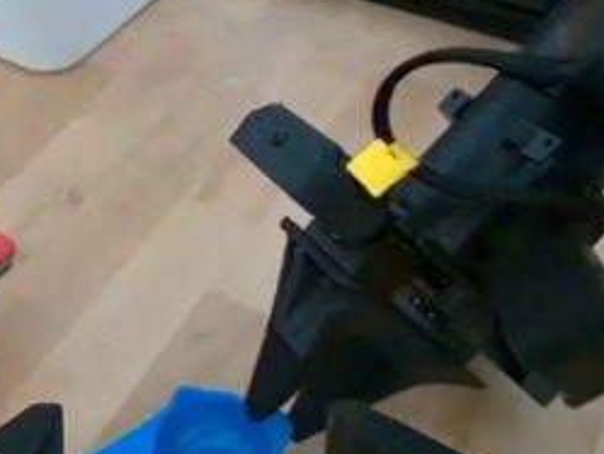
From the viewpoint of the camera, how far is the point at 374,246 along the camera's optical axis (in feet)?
0.888

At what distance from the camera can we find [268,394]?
313mm

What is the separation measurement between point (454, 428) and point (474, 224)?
12.5 centimetres

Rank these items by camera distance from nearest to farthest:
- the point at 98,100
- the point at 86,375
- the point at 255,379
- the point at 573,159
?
the point at 573,159 → the point at 255,379 → the point at 86,375 → the point at 98,100

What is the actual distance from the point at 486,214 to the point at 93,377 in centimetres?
18.9

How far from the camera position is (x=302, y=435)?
1.076 feet

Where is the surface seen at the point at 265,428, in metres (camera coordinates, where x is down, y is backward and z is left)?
(0.083, -0.324, 0.015)

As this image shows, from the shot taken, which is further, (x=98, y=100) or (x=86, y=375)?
(x=98, y=100)

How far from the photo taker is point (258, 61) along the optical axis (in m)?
0.536

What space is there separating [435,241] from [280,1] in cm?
36.0

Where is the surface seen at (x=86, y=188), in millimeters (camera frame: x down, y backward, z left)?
(-23, -441, 123)

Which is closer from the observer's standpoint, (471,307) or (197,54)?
(471,307)

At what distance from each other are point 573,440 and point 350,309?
14.5 cm

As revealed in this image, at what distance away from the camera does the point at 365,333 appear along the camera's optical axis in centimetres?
29.4

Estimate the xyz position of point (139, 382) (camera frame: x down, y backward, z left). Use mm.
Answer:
(72, -357, 75)

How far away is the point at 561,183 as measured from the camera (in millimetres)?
281

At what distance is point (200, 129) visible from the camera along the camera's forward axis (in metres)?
0.485

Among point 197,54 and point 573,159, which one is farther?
point 197,54

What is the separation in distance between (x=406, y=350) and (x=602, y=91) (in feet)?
0.361

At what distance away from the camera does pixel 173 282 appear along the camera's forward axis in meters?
0.400

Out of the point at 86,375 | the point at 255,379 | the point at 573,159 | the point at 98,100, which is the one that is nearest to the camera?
the point at 573,159

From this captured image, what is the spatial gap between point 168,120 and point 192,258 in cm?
11.4

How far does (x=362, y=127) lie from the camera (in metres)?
0.500
